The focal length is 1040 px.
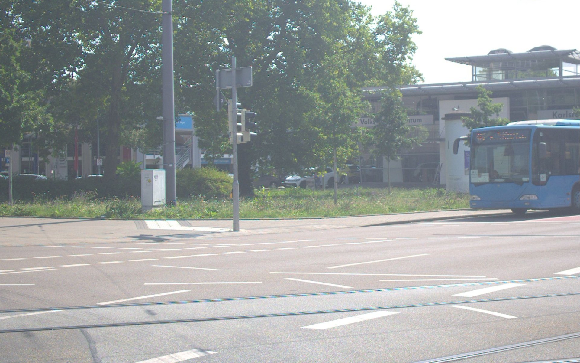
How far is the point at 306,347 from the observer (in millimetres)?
8788

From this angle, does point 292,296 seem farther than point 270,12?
No

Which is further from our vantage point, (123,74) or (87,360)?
(123,74)

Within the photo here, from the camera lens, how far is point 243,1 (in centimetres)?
4426

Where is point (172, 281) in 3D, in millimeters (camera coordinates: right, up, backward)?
(-1542, -1377, -13807)

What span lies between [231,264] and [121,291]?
3.42m

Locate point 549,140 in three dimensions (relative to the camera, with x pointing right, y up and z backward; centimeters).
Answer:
(800, 113, -3167)

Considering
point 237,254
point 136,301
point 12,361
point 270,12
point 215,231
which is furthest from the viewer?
point 270,12

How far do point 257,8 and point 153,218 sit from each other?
703 inches

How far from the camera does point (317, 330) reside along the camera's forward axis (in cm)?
960

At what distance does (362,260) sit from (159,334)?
24.0 ft

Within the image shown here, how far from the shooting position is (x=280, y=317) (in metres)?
10.6

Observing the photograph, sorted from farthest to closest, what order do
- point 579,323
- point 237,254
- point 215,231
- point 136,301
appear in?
point 215,231 → point 237,254 → point 136,301 → point 579,323

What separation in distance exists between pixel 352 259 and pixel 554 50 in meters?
66.4

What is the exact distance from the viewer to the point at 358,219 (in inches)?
1198

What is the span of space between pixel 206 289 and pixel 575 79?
61.8 meters

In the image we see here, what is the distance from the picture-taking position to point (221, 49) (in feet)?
156

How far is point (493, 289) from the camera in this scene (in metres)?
12.7

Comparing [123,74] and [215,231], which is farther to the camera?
[123,74]

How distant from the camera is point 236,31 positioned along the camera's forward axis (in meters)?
50.7

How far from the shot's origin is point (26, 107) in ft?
110

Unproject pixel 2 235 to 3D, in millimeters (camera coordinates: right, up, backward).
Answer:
(-6685, -1340, -24239)

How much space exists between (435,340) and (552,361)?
124 centimetres
